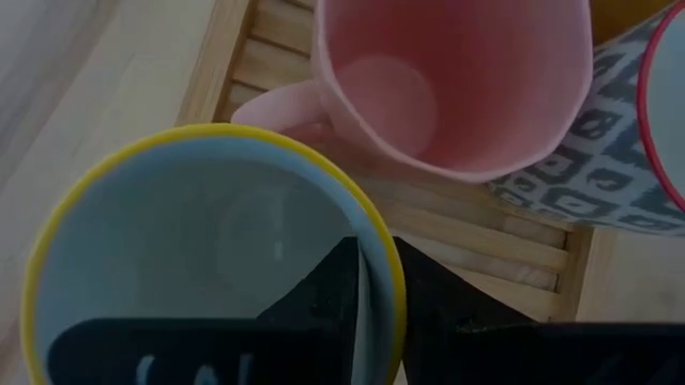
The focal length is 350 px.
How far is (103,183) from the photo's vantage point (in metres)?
0.091

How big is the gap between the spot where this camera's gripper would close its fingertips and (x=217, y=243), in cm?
6.6

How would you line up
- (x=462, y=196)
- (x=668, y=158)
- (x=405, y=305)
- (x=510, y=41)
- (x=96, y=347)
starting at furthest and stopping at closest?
(x=462, y=196)
(x=510, y=41)
(x=668, y=158)
(x=405, y=305)
(x=96, y=347)

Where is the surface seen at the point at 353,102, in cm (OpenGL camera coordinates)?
(0.5, 5.2, -19.1)

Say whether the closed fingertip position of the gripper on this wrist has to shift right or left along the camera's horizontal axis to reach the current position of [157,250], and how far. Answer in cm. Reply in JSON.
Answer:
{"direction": "left", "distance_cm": 7.4}

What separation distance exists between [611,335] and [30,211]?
22.9 centimetres

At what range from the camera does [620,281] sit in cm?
22.8

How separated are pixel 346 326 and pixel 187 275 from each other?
0.084 meters

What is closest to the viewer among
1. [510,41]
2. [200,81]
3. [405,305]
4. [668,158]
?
[405,305]

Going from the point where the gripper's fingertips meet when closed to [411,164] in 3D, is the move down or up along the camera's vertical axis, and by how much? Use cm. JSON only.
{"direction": "up", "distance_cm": 2.8}

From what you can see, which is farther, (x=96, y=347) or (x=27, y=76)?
(x=27, y=76)

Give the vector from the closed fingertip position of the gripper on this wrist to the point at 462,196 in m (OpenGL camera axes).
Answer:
(0.061, 0.019, -0.099)

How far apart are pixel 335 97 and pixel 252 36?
12.0cm

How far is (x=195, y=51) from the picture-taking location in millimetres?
187

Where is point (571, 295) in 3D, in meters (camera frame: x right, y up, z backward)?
(0.138, -0.061, -0.210)

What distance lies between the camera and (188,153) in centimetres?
9.6

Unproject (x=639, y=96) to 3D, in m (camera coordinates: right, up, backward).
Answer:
(0.090, 0.030, -0.105)

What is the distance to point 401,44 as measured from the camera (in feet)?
0.583

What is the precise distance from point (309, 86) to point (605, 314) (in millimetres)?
243

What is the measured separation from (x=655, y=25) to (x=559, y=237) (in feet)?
0.464

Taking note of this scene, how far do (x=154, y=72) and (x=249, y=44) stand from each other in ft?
0.173

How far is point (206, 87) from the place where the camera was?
171mm

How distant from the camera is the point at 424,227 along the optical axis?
0.670 feet

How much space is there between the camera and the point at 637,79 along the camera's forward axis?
0.353ft

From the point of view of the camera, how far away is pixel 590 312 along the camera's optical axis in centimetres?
20.6

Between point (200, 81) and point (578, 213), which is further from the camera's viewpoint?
point (200, 81)

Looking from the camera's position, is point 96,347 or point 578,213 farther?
point 578,213
